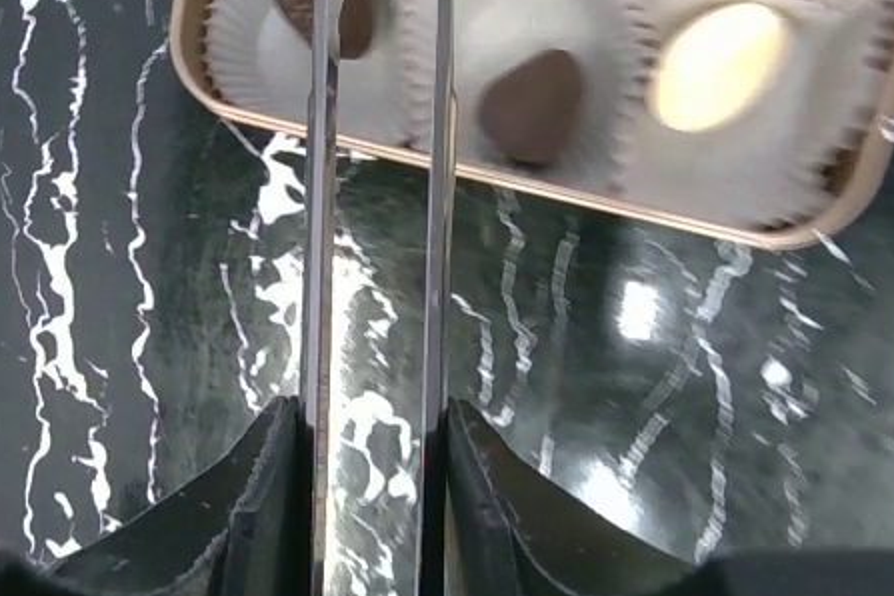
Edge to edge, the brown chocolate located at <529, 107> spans 3 cm.
